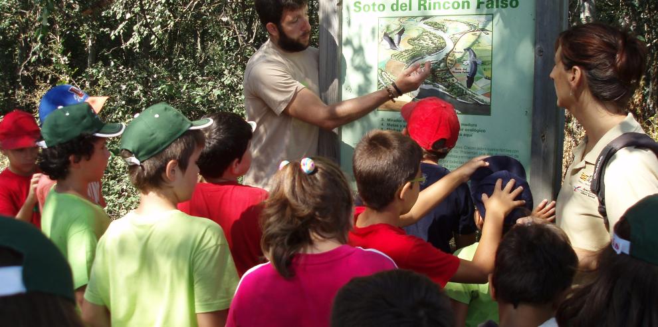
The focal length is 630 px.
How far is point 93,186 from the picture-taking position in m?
3.80

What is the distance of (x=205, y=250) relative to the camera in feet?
7.56

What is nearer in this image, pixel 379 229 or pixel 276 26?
pixel 379 229

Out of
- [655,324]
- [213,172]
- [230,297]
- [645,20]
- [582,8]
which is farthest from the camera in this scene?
[645,20]

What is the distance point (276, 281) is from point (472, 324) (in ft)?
3.73

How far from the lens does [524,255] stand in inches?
83.5

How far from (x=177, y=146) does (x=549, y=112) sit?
1970 millimetres

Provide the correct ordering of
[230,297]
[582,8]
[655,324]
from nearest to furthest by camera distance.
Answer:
[655,324], [230,297], [582,8]

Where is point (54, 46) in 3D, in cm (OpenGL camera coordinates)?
(-415, 175, -947)

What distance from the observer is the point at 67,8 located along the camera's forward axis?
8.62 meters

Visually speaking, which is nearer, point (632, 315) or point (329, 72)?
point (632, 315)

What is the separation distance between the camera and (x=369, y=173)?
257cm

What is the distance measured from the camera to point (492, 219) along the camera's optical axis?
260cm

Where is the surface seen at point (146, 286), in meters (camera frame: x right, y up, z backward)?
(-0.68, -0.46, -2.36)

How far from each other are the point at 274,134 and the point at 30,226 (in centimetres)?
273

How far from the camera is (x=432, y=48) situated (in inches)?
143

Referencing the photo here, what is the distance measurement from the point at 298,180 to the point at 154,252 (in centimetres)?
61

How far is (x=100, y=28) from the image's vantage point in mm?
10031

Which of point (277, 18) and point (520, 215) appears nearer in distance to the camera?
point (520, 215)

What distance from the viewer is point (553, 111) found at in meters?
3.33

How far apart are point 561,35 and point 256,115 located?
6.29 ft

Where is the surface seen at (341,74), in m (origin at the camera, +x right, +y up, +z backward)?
(0.08, 0.57, -4.02)

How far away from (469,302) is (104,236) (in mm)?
1597
